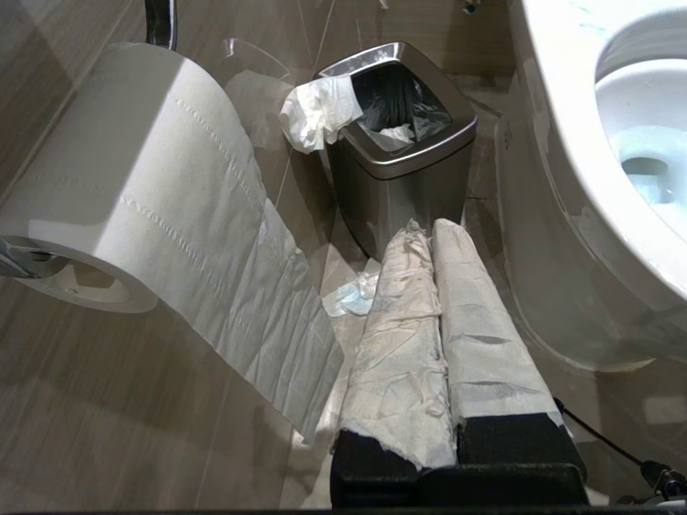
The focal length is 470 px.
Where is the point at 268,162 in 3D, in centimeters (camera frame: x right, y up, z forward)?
(-9.2, 11.8, 59.1)

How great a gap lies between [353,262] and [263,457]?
1.335 feet

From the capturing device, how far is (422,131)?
767 mm

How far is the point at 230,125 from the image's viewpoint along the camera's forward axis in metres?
0.233

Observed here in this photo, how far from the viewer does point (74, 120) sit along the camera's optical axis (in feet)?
0.653

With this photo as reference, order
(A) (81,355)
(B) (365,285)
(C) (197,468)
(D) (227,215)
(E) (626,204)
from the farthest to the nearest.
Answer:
(B) (365,285) → (C) (197,468) → (E) (626,204) → (A) (81,355) → (D) (227,215)

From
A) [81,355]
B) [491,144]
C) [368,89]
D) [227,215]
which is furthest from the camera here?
[491,144]

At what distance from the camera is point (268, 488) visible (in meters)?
0.655

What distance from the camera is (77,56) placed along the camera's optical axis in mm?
284

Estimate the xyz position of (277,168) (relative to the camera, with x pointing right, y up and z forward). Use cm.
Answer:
(-8.6, 11.8, 63.1)

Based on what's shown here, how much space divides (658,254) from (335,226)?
64.6cm

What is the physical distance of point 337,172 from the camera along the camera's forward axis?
2.420 feet

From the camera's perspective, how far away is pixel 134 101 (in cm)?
20.2

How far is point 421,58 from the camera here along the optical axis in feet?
2.368

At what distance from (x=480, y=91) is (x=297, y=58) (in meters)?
0.613

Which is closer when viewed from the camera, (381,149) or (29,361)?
(29,361)

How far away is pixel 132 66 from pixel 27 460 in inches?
8.89

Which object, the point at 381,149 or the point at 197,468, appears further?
the point at 381,149

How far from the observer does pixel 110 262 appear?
0.177 metres

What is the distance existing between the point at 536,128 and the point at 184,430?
46.4 cm

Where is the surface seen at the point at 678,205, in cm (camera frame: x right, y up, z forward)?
(44.9, 7.0, 58.3)

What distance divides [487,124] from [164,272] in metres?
0.993
